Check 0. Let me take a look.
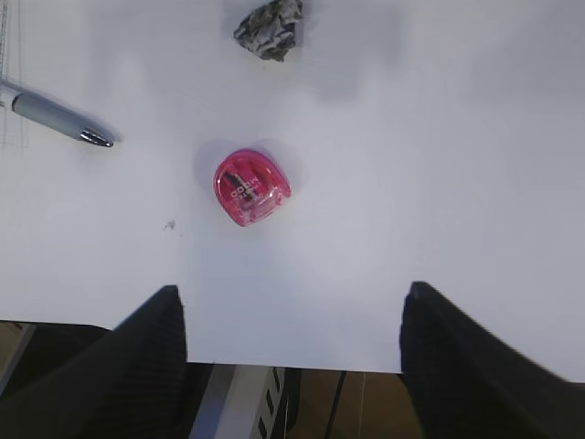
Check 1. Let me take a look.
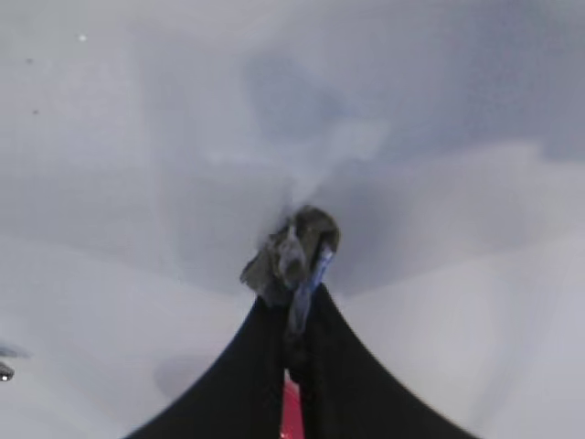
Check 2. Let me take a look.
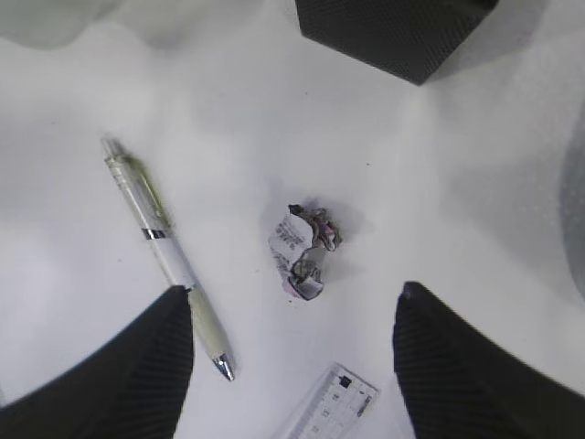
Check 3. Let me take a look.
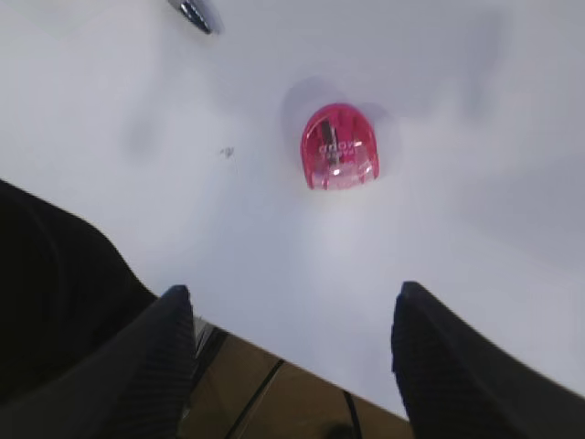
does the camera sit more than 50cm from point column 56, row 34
No
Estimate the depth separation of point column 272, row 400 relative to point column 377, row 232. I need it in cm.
91.7
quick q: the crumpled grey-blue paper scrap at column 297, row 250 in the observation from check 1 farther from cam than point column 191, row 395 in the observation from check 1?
Yes
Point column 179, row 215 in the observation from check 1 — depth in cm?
11.2
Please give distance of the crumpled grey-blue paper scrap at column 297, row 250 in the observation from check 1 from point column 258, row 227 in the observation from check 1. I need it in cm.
2.0
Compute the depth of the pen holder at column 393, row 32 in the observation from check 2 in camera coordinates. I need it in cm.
18.2
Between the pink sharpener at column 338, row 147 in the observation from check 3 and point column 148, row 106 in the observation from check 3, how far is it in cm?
10.1
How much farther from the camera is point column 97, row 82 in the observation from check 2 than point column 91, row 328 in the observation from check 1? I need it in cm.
11.2
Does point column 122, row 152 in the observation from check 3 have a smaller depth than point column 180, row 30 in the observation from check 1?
No
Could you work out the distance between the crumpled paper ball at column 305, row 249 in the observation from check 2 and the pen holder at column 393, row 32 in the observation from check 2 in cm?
10.6
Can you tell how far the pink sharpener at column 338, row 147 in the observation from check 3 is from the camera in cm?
21.3
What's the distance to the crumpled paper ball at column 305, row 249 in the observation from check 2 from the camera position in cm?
22.1
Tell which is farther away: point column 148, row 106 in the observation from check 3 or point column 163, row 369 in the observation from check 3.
point column 148, row 106 in the observation from check 3
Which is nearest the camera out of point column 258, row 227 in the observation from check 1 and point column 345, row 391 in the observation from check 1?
point column 345, row 391 in the observation from check 1
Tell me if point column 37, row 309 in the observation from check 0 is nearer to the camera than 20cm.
No
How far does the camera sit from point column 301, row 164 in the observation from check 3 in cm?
23.3
